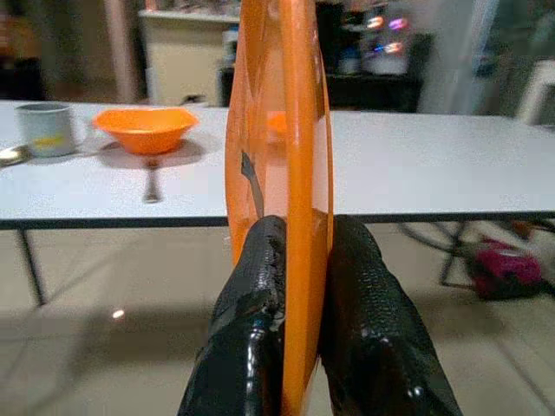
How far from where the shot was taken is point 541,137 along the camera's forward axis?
0.857 m

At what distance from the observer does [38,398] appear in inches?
33.79

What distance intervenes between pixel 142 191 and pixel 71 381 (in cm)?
70.7

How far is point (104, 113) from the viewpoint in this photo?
24.97 inches

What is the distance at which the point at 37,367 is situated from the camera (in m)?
0.928

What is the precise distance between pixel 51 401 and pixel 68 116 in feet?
2.313

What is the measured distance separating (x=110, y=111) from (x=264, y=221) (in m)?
0.670

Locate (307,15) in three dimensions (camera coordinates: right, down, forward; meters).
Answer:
(0.005, -0.033, 0.060)

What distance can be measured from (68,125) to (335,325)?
25.38 inches

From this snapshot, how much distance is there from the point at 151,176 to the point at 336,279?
0.498 meters

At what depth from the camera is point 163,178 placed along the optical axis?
0.521 meters

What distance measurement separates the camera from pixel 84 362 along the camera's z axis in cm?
94.0

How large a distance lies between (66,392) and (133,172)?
0.681 m

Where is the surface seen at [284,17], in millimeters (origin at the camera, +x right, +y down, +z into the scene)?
(1, -32, 60)

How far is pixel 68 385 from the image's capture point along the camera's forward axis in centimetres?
88.5

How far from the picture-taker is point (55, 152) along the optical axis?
0.572 meters

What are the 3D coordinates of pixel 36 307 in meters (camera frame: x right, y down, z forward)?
(-0.765, 0.321, 1.120)

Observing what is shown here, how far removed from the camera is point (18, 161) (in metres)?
0.543
